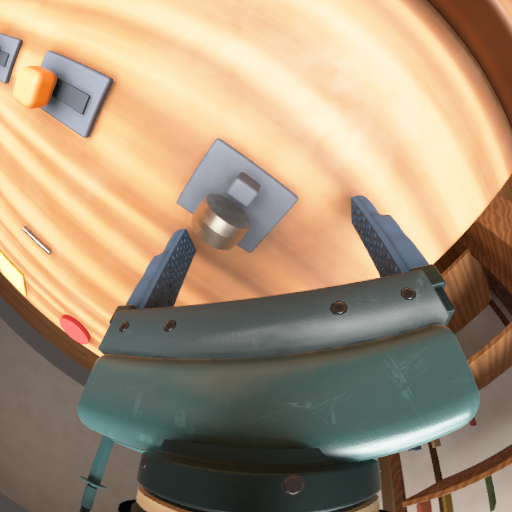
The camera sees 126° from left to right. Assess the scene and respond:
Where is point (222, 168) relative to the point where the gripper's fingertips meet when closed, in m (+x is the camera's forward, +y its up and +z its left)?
(-0.009, 0.036, 0.030)

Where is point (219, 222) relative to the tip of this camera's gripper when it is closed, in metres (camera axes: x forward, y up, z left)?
(-0.028, -0.003, 0.028)

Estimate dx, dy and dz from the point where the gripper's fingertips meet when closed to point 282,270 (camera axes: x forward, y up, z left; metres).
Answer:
(0.036, -0.033, -0.014)

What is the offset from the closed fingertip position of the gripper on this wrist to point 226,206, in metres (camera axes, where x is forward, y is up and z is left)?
(-0.013, 0.009, 0.026)

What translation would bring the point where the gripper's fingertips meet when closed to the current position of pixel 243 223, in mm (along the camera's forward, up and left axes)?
(-15, -2, 15)

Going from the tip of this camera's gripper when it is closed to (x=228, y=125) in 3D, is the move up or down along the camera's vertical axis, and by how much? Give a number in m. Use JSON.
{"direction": "up", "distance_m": 0.063}

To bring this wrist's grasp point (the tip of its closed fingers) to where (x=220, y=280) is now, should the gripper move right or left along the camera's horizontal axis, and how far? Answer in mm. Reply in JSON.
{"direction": "left", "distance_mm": 39}

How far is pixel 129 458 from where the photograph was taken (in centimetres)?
291.7

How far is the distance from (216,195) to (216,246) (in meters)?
0.033

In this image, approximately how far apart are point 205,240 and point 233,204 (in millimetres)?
33

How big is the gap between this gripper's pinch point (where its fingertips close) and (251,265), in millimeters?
47

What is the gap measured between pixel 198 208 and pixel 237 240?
0.030m

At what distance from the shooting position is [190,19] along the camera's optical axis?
0.091 meters

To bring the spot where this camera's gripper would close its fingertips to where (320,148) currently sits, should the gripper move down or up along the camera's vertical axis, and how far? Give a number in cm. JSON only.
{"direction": "up", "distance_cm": 4.9}

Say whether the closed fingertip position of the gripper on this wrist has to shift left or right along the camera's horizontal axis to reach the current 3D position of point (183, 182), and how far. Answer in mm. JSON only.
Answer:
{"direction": "left", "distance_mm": 60}

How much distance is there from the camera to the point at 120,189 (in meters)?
0.159

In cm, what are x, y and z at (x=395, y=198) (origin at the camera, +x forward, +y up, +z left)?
(14.6, 4.2, -10.3)

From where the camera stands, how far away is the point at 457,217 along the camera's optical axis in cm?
14.5

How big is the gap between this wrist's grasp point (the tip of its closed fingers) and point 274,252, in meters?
0.034

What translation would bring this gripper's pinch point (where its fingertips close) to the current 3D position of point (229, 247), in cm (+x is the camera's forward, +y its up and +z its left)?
(-1.3, -1.6, 2.4)
